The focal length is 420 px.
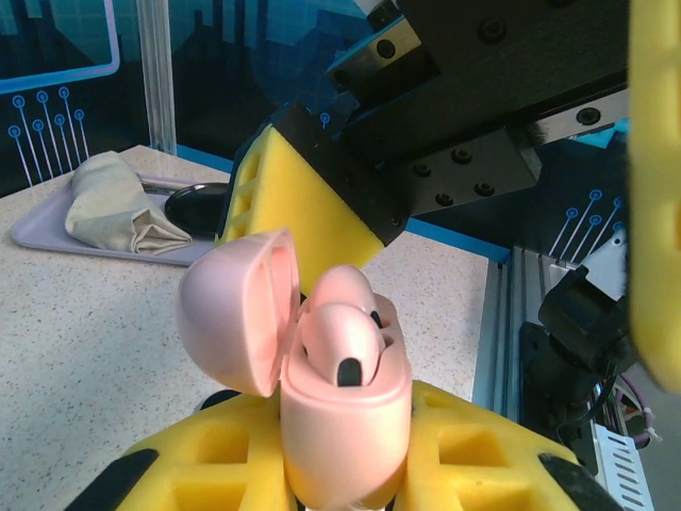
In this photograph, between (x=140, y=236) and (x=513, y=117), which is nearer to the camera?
(x=513, y=117)

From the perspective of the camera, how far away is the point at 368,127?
0.461 ft

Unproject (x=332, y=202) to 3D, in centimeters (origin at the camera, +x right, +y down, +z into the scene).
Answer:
(-0.3, -1.7, 13.6)

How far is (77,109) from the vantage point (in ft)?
2.226

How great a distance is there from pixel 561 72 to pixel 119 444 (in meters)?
0.398

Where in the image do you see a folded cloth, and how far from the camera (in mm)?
[106, 202], 580 mm

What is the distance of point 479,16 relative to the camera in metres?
0.096

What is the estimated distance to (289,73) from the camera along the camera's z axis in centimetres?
72.1

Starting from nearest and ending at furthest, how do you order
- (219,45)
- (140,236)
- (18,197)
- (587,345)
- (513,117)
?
(513,117) → (587,345) → (140,236) → (18,197) → (219,45)

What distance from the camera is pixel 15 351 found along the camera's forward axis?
40.0 centimetres

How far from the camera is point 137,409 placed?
1.221 feet

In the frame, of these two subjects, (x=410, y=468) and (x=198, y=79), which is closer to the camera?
(x=410, y=468)

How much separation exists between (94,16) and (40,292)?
465mm

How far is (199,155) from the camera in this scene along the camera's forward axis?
33.89 inches

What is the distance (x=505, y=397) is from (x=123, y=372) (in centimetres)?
40.3

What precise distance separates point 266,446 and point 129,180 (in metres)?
0.672

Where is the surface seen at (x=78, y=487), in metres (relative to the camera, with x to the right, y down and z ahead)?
(-0.201, 0.178, 0.314)

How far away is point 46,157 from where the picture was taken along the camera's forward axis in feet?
2.142
